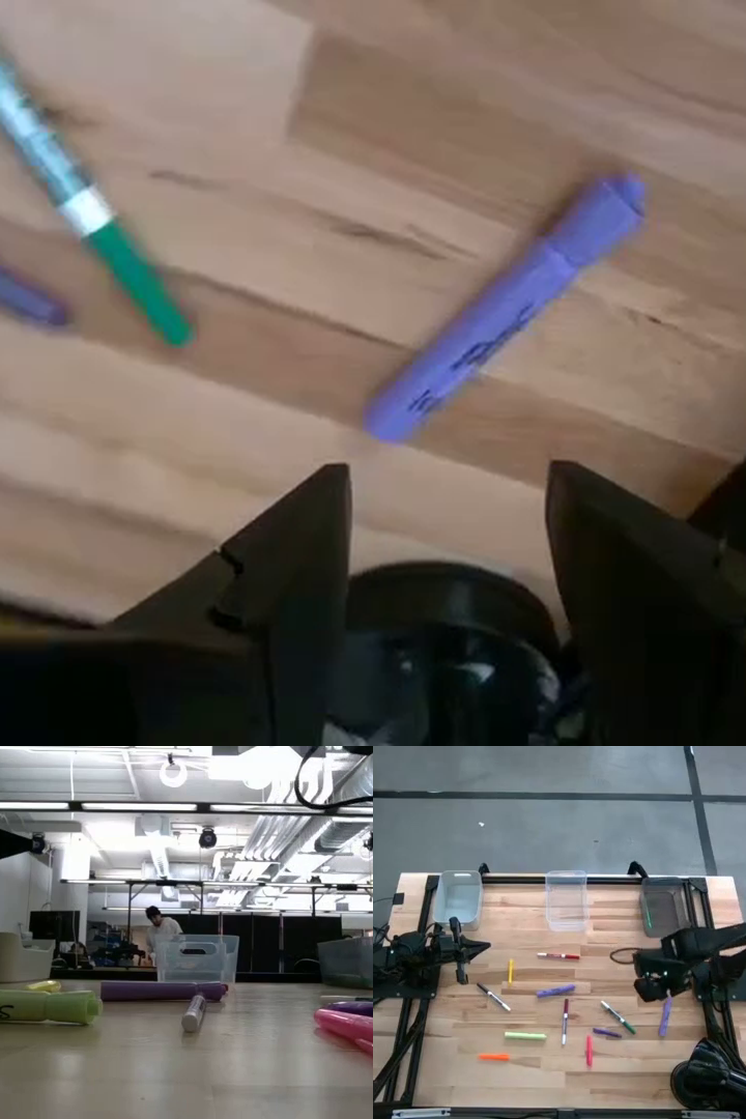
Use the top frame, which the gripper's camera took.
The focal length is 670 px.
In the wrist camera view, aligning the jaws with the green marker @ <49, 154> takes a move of 11 cm to the left and 5 cm up.
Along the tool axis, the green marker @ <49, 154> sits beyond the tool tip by 11 cm.
